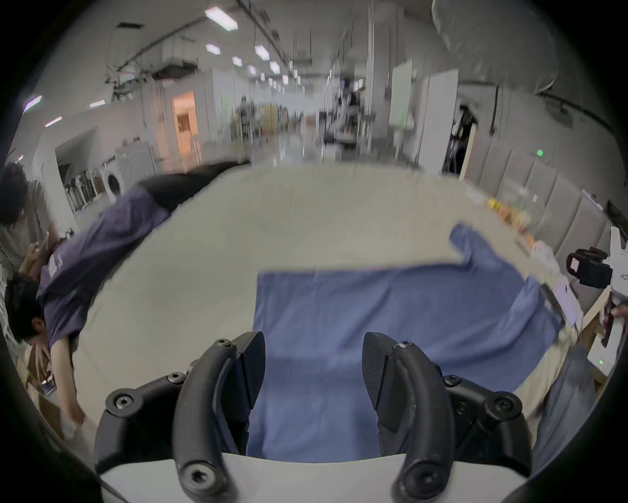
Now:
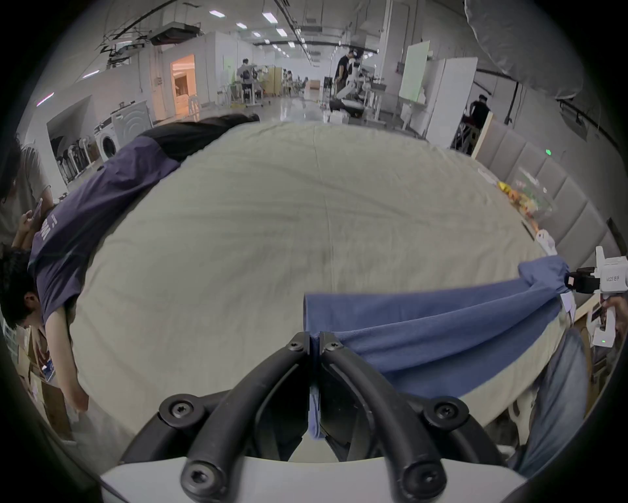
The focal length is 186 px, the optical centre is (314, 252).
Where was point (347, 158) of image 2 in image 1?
[323, 202]
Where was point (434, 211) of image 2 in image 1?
[408, 248]
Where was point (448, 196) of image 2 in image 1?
[428, 228]
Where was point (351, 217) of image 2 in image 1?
[314, 267]
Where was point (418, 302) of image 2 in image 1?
hidden
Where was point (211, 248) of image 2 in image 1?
[188, 299]
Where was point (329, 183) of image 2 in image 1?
[299, 233]
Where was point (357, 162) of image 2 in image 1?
[333, 205]
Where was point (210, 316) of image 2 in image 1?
[183, 358]
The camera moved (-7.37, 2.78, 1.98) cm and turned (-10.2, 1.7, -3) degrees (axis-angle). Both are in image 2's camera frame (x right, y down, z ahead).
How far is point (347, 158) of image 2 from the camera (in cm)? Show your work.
Match in image 1: (323, 202)
Lens distortion: too large to triangulate
Depth: about 48.5 cm
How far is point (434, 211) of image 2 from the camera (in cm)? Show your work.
Match in image 1: (408, 248)
Lens distortion: too large to triangulate
Depth: about 36.2 cm
